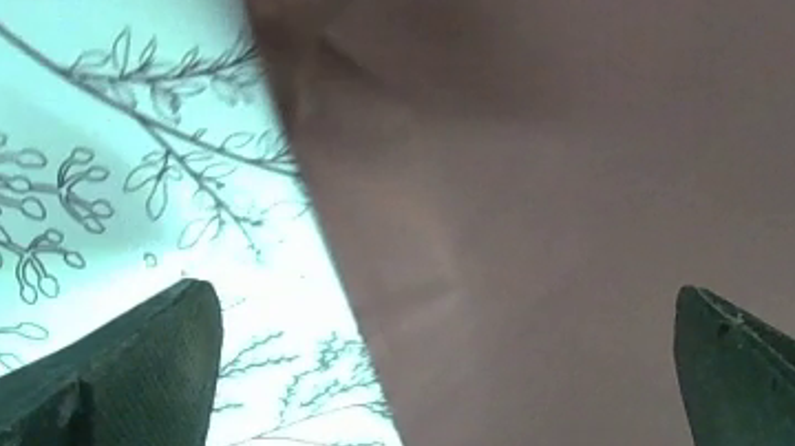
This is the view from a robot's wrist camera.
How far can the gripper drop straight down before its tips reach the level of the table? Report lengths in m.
0.035 m.
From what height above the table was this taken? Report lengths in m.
0.150 m.
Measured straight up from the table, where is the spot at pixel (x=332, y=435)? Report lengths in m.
0.000 m.
